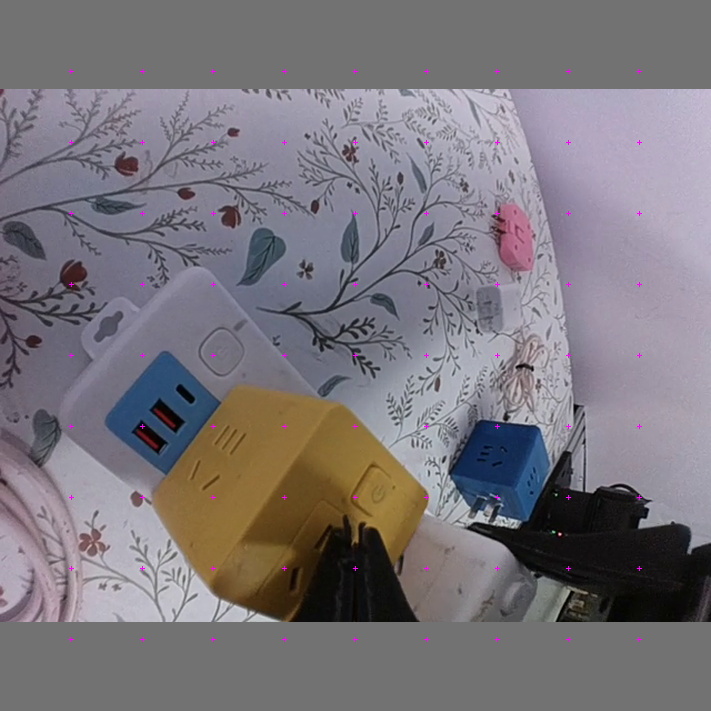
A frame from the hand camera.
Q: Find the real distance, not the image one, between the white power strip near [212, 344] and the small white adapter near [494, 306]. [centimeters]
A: 23.8 cm
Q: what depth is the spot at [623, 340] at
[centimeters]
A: 49.1 cm
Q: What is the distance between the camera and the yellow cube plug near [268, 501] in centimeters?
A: 8.1 cm
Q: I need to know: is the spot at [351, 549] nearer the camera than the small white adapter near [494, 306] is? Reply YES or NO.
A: YES
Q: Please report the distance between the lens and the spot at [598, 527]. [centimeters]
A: 35.8 cm
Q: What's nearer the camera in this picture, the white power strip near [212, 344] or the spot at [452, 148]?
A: the white power strip near [212, 344]
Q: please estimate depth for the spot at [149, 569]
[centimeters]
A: 13.5 cm
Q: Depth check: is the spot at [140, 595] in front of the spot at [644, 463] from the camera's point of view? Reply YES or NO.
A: YES
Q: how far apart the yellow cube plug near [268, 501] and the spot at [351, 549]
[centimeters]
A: 2.2 cm
